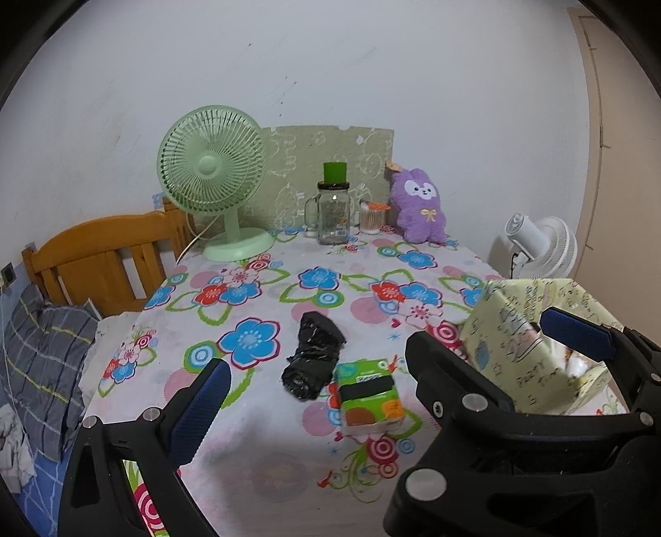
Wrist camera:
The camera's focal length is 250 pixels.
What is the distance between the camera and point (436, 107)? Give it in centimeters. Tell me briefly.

Point (436, 107) sits 54.9 centimeters from the camera.

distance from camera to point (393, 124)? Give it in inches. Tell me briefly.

Measured from the camera, point (393, 124) is 22.5 inches away.

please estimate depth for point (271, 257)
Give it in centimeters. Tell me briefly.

Point (271, 257) lies at roughly 52.1 centimeters from the camera.

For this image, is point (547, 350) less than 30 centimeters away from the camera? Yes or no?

Yes.

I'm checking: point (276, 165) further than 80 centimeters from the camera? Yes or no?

No.

